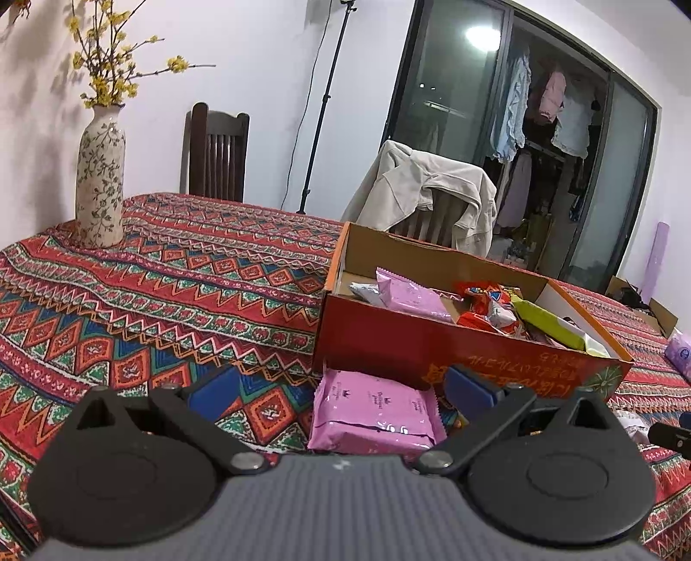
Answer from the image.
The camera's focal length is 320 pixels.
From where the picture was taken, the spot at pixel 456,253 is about 0.43 m away.
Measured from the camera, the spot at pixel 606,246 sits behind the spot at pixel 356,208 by 0.86 m.
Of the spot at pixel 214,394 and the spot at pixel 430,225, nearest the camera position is the spot at pixel 214,394.
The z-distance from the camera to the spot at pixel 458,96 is 1.78 m.
